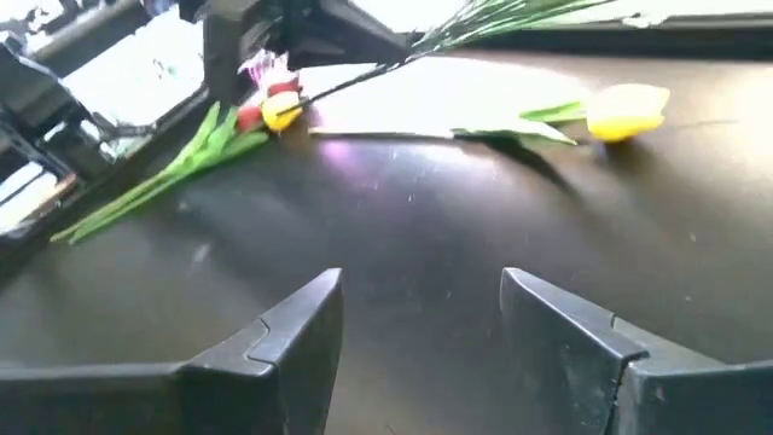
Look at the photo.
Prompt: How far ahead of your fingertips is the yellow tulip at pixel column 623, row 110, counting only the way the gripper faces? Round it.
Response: The yellow tulip at pixel column 623, row 110: 16 centimeters.

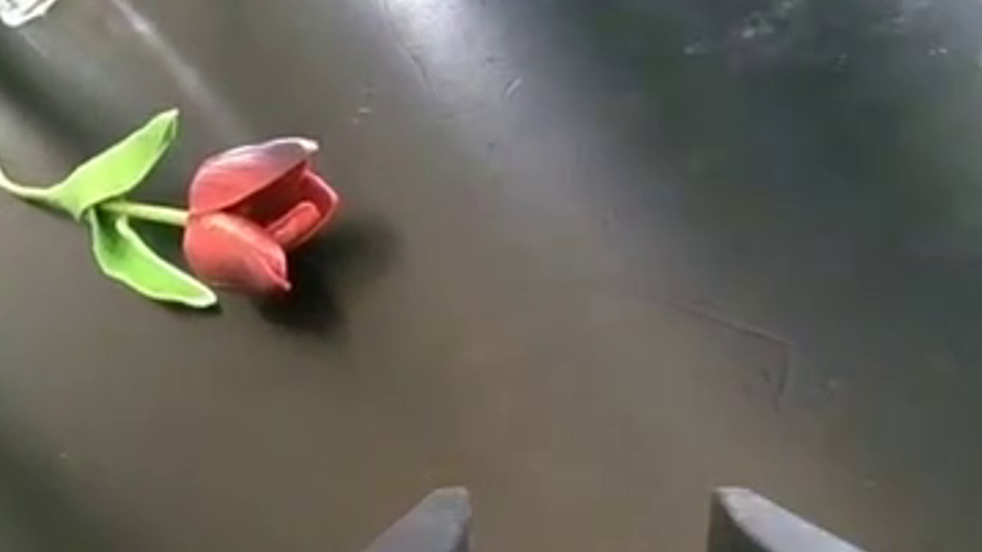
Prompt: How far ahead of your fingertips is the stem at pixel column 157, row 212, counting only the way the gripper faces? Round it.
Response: The stem at pixel column 157, row 212: 20 centimeters.

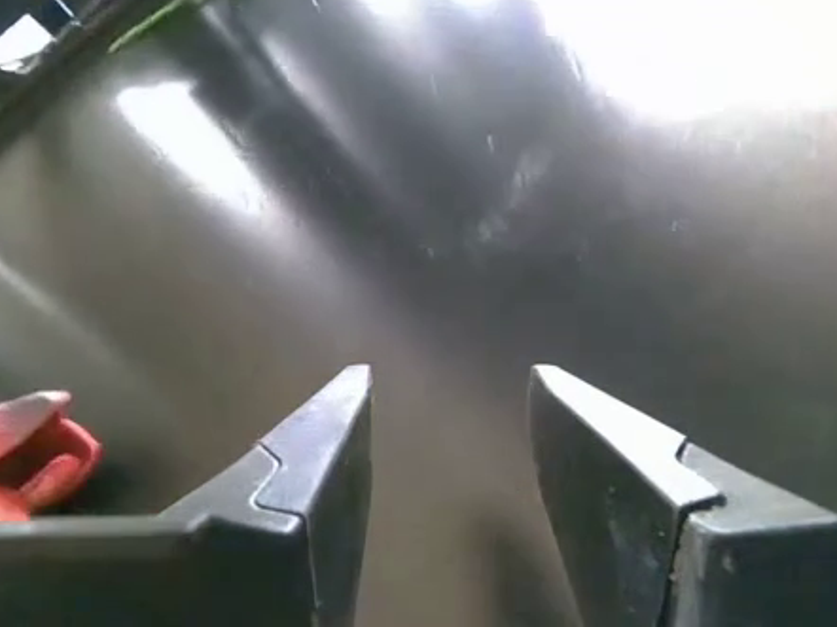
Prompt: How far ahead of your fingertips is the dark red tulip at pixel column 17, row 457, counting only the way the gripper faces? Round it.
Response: The dark red tulip at pixel column 17, row 457: 5 centimeters.

